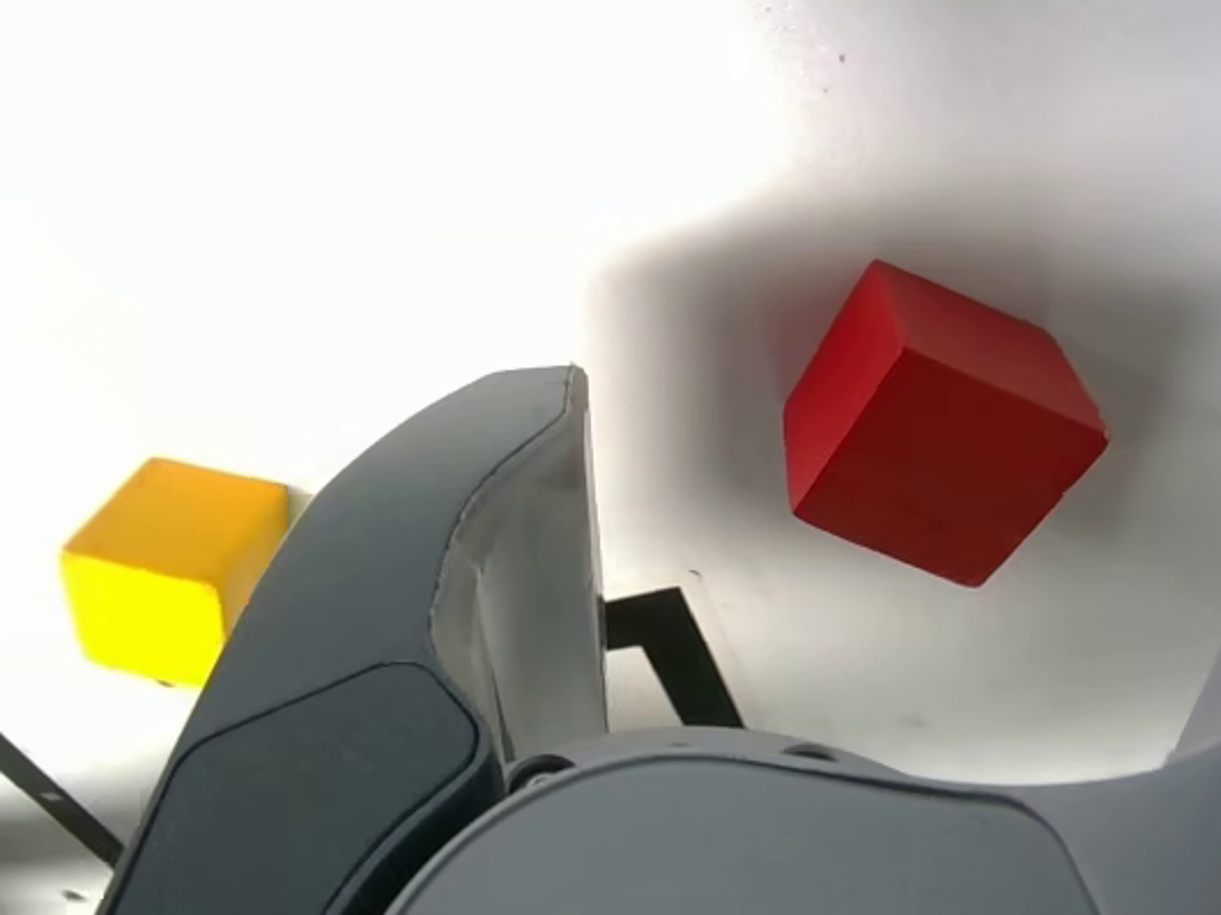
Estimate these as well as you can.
The direction the yellow cube at x=173, y=564 must move sideways to be horizontally centred in the image is right.
Which way the yellow cube at x=173, y=564 moves to reach the red cube at x=943, y=424, left or right in the image: right.
The way the red cube at x=943, y=424 must go, vertically in the frame, to land at the yellow cube at x=173, y=564 is down.
